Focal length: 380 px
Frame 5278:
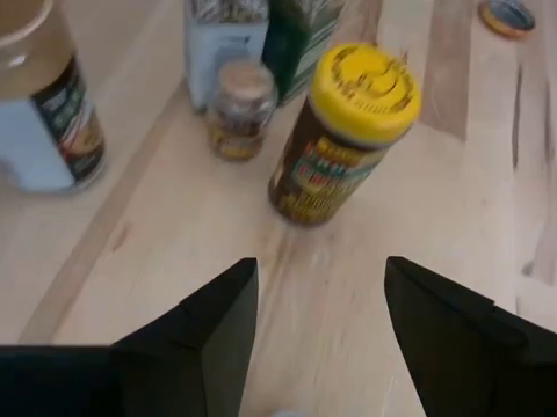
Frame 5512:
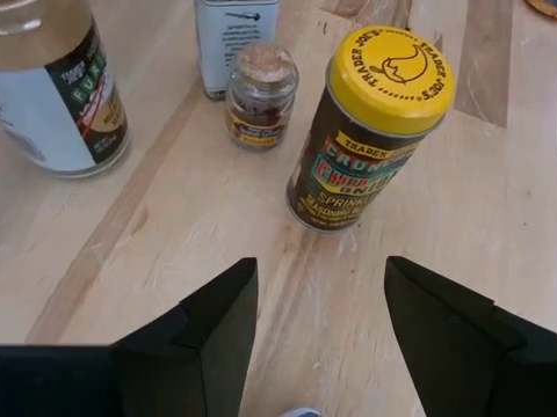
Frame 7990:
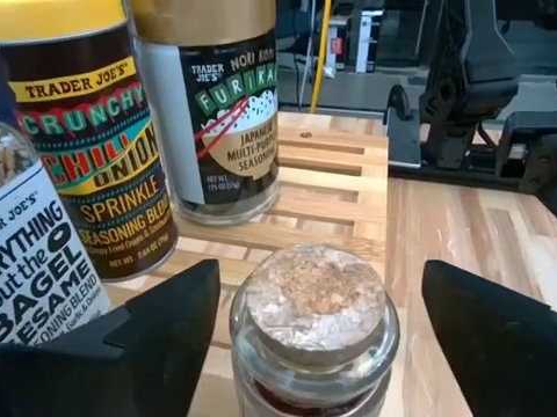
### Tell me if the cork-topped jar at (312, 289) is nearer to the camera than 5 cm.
No

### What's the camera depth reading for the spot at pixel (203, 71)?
Approx. 14.1 cm

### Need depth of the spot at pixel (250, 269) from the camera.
Approx. 16.6 cm

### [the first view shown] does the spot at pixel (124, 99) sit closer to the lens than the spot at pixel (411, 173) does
Yes

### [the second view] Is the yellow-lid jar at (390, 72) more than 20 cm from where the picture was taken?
No

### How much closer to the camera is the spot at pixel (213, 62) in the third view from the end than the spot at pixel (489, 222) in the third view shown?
20.6 cm

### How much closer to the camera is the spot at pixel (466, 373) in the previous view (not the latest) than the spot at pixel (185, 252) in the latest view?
11.1 cm

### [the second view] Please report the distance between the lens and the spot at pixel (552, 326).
Approx. 22.7 cm

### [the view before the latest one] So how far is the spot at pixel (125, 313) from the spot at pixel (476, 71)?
Approx. 32.5 cm

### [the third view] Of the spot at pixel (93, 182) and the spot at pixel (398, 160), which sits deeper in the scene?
The spot at pixel (398, 160)

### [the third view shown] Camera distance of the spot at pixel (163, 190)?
Approx. 15.9 cm

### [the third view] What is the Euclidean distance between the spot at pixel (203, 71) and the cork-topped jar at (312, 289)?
Approx. 9.7 cm

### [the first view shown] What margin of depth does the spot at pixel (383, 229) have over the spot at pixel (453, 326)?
Approx. 22.2 cm

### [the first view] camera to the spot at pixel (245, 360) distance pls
Approx. 8.8 cm

